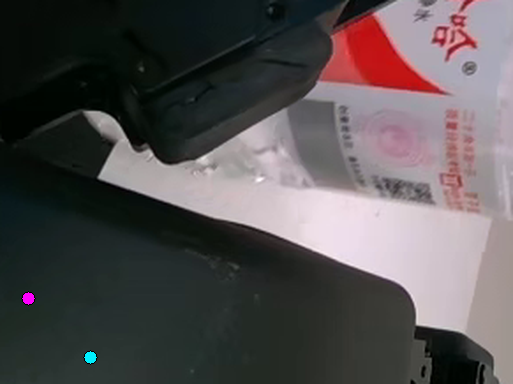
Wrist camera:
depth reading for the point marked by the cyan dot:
0.06m
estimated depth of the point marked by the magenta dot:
0.06m
